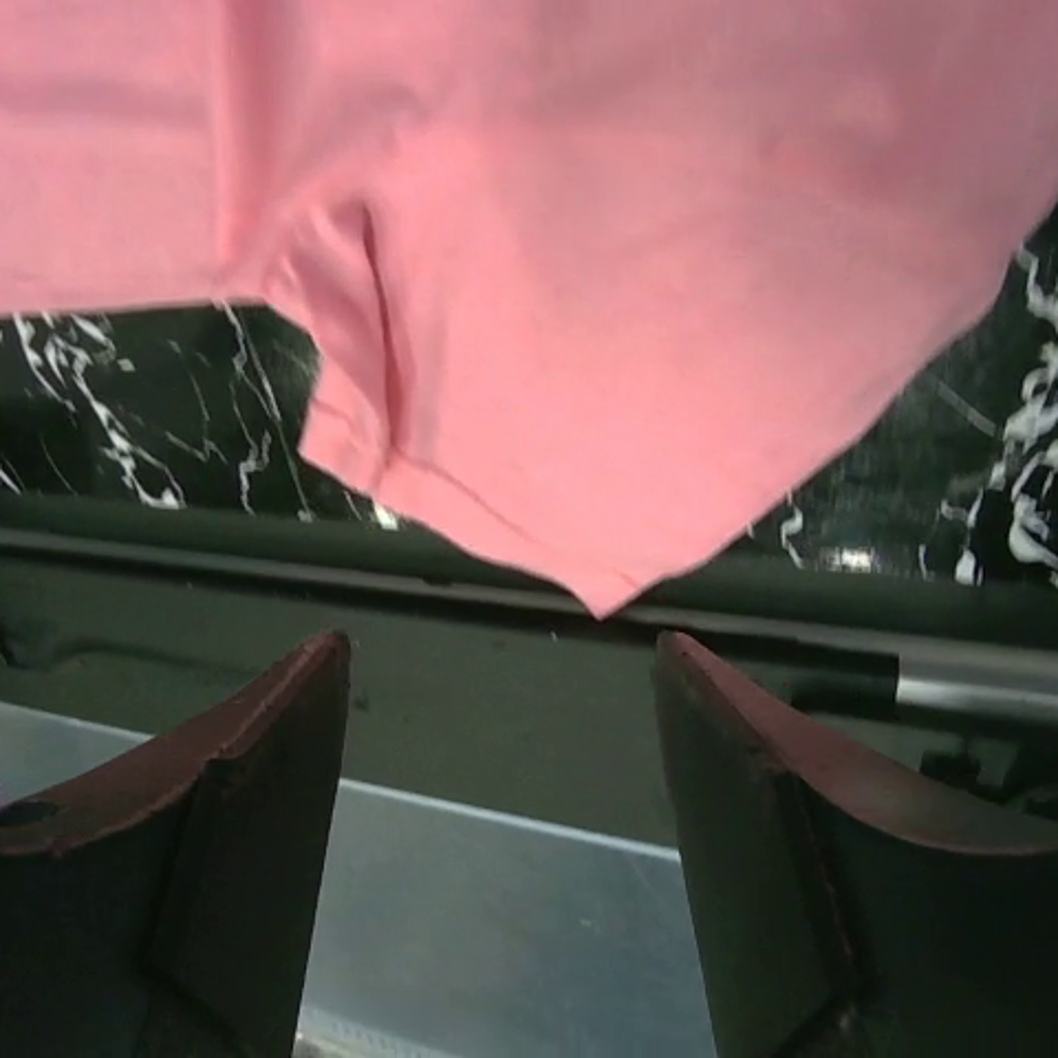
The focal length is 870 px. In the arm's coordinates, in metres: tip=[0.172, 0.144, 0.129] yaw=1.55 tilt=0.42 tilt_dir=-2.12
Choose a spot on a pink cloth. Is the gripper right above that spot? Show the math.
Pink cloth: pixel (616, 258)
Spot straight below the gripper: (659, 358)
Offset right in the image ≈ -0.015 m
Offset up in the image ≈ 0.027 m
Image right, in the arm's axes = (cos(yaw), sin(yaw)) = (cos(1.55), sin(1.55)) = (0.021, 1.000)
Image up, in the arm's axes = (-sin(yaw), cos(yaw)) = (-1.000, 0.021)
Move = offset right × image right + offset up × image up = -0.015 × (0.021, 1.000) + 0.027 × (-1.000, 0.021) = (-0.027, -0.014) m
Target = tip + move = (0.172, 0.144) + (-0.027, -0.014) = (0.145, 0.130) m
Distance to move = √((-0.027)² + (-0.014)²) = 0.030 m
Lined up (within 0.02 m)? 0.030 ≥ 0.02, so no
